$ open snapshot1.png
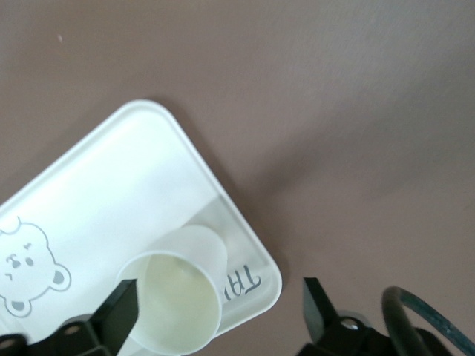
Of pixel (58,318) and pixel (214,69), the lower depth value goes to pixel (214,69).
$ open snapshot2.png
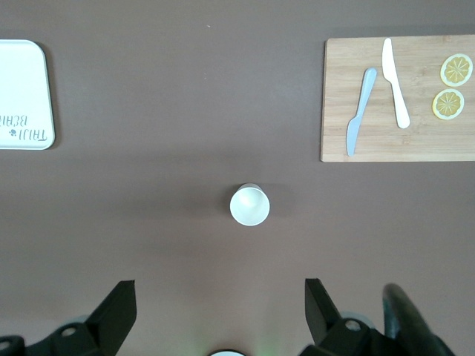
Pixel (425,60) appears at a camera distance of fifty-five centimetres.
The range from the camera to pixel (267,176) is sixty-two centimetres.
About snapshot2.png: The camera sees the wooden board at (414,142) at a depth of fifty-nine centimetres.
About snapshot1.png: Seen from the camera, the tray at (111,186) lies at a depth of twenty-six centimetres.
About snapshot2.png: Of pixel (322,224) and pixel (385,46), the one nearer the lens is pixel (385,46).
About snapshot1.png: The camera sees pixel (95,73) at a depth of twenty-six centimetres.
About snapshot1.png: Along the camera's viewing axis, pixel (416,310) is fifteen centimetres out.
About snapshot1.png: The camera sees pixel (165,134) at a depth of twenty-five centimetres.
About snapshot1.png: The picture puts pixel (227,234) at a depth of twenty-six centimetres.
